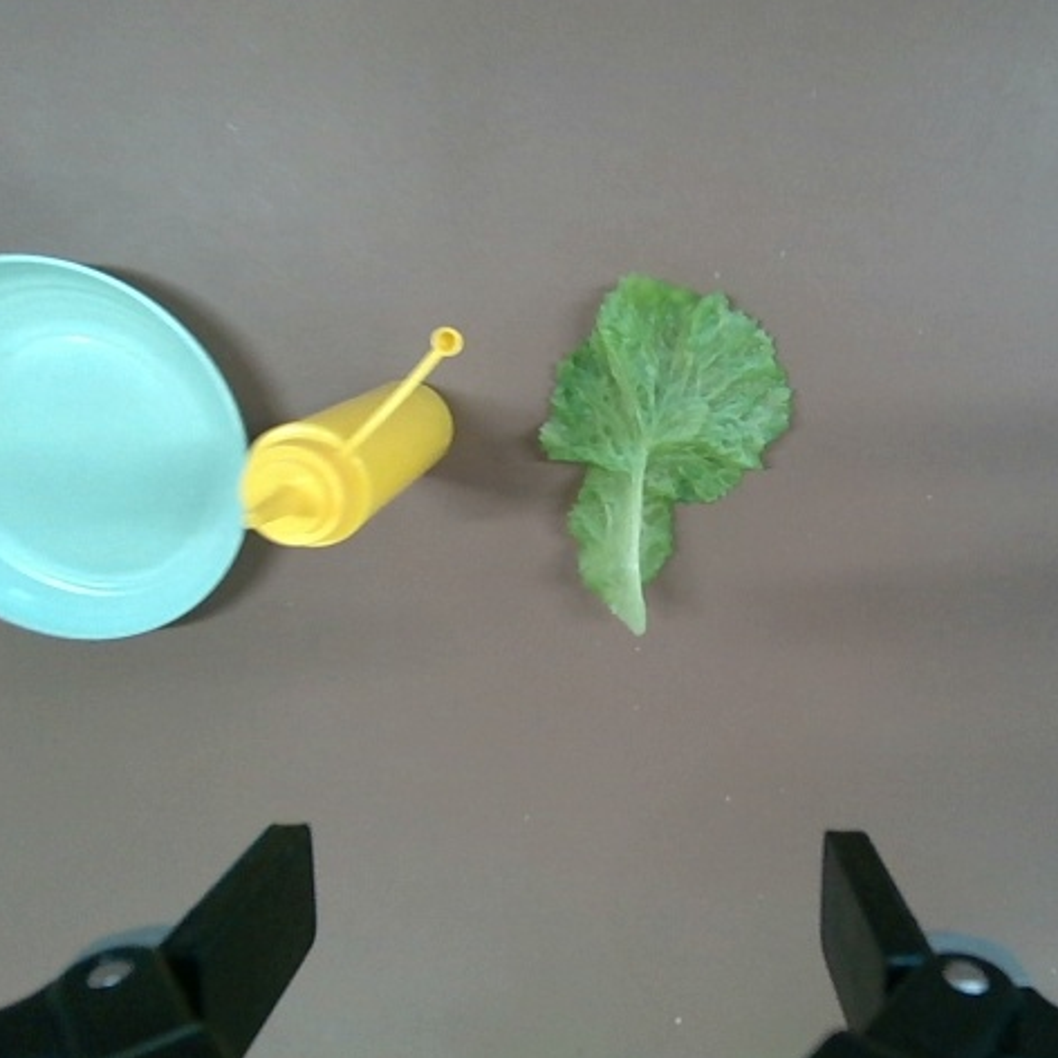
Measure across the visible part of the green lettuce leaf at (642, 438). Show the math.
True span ≈ 13.7 cm
Opposite edges: (574, 535), (733, 310)
Apparent span = √((733 − 574)² + (535 − 310)²) = 276 px
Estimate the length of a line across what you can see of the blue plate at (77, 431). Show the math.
True span ≈ 19.7 cm
Opposite edges: (78, 265), (78, 637)
Apparent span = 637 − 265 = 372 px
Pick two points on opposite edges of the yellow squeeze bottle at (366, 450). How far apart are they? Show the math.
True span ≈ 4.2 cm
Opposite edges: (338, 404), (394, 496)
Apparent span = √((394 − 338)² + (496 − 404)²) = 108 px
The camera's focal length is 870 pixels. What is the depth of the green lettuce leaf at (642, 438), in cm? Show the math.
Distance = focal length × true span / apparent span = 870 × 13.7 / 276 = 43.2 cm
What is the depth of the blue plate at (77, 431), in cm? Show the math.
Distance = focal length × true span / apparent span = 870 × 19.7 / 372 = 46.1 cm
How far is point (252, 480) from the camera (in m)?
0.308
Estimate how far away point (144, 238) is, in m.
0.429
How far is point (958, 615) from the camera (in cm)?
47.5
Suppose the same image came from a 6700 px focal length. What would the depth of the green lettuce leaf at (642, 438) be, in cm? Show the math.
Distance = focal length × true span / apparent span = 6700 × 13.7 / 276 = 332.6 cm
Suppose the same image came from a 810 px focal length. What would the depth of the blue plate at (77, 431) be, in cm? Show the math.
Distance = focal length × true span / apparent span = 810 × 19.7 / 372 = 42.9 cm
